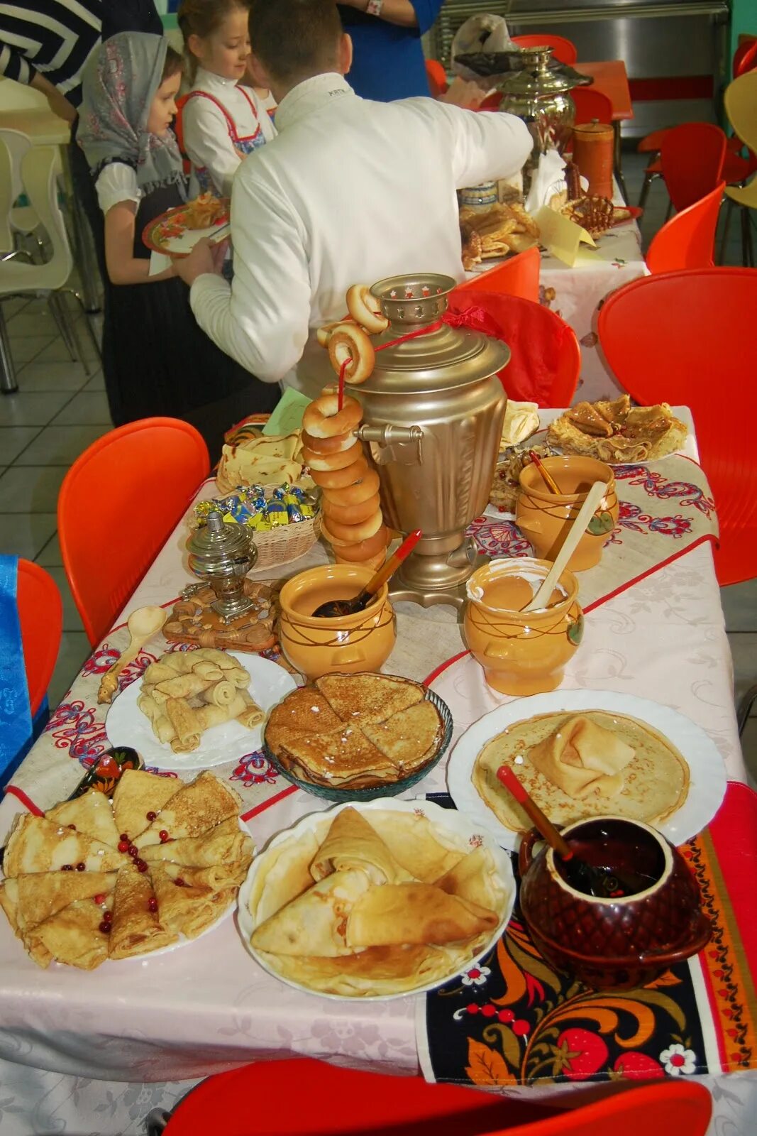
<question>Quick one: depth of the plate of folded pancakes at <376, 900>? Answer in centimeters.</question>
<answer>148 centimeters</answer>
<question>Of the ceramic honey pot at <613, 921> and the glass bowl of pancakes at <357, 736>, is the latter farther from the camera?</question>
<answer>yes</answer>
<question>So how far away from us is the pastry with filling at <584, 769> in this picture? Answer in centimeters.</question>
<answer>164 centimeters</answer>
<question>Find the depth of the spot at <82, 960>. Answer in centimeters.</question>
<answer>150 centimeters</answer>
